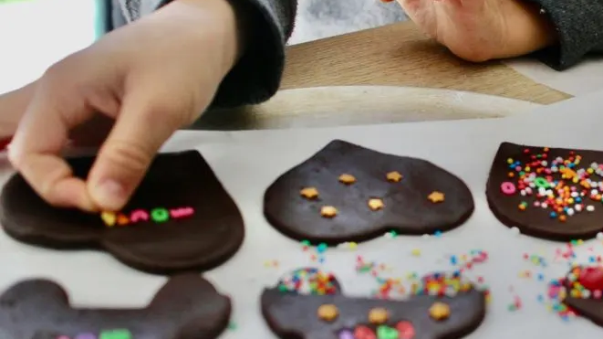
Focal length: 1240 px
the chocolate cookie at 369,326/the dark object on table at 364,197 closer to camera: the chocolate cookie
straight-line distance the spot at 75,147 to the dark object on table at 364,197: 10.7 centimeters
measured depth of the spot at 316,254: 42.5 centimeters
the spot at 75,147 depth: 45.4 centimeters
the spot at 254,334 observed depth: 38.8 centimeters
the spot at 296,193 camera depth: 44.9 centimeters
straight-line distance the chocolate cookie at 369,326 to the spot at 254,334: 3.6 centimeters
